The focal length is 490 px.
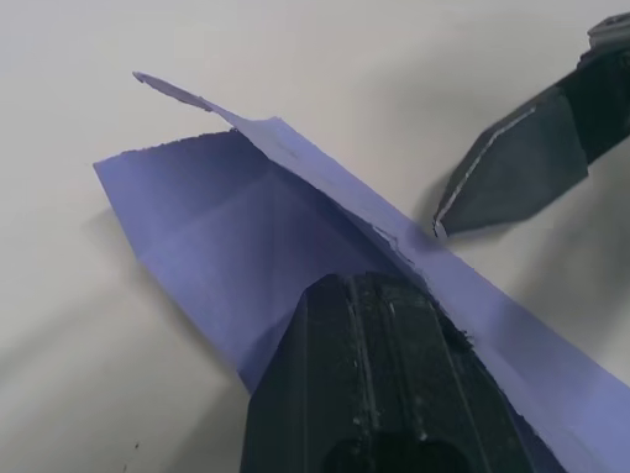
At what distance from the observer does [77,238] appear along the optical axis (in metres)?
0.125

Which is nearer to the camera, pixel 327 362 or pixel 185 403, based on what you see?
pixel 327 362

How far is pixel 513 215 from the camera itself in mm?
138

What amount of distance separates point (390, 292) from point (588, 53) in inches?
4.48

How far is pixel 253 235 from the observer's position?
0.368ft

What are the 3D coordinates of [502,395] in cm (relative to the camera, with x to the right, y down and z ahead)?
(2.5, 2.2, 6.5)

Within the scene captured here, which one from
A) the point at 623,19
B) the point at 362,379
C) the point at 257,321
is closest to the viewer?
the point at 362,379

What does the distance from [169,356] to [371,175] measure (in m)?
0.086

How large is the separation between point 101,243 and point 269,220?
0.149 ft

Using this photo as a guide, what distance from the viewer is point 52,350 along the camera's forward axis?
4.34 inches

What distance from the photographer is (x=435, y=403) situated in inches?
2.26

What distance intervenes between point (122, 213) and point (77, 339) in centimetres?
3.1

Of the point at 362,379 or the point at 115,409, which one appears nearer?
the point at 362,379

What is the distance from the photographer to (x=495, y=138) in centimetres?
12.9

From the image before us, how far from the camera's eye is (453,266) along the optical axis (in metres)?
0.135

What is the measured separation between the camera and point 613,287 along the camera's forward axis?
0.497 feet

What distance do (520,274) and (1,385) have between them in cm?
13.9

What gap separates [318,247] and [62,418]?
0.067 metres

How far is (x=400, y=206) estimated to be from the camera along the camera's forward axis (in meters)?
0.152

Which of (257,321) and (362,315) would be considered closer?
(362,315)

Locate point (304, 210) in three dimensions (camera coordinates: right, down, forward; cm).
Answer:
(-0.3, -0.6, 11.8)

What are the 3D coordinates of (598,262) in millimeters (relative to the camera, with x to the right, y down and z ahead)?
(93, 9, 157)

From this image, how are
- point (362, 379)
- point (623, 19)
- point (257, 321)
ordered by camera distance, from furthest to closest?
1. point (623, 19)
2. point (257, 321)
3. point (362, 379)
